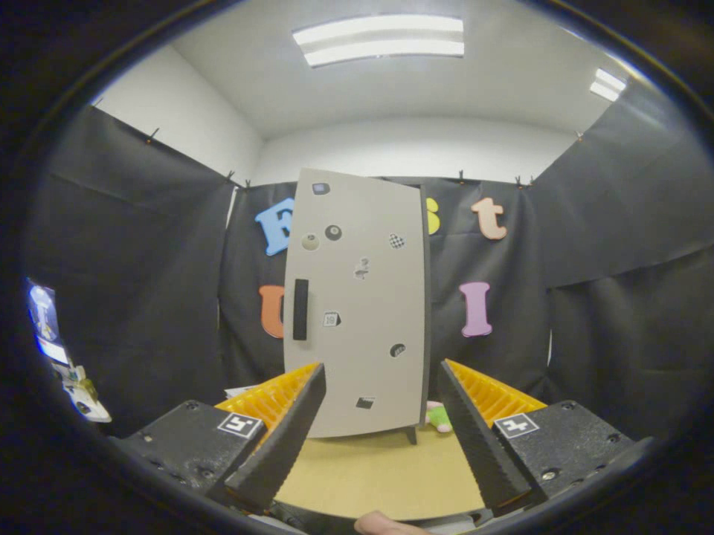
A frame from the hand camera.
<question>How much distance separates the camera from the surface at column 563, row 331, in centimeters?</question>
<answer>82.5 centimeters</answer>
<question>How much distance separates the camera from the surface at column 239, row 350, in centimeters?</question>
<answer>115.8 centimeters</answer>
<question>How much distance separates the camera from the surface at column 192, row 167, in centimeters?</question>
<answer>101.9 centimeters</answer>
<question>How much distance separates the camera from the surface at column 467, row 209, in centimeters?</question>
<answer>121.0 centimeters</answer>
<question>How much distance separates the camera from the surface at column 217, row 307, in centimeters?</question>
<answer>120.2 centimeters</answer>
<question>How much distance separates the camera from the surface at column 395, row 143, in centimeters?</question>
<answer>161.6 centimeters</answer>
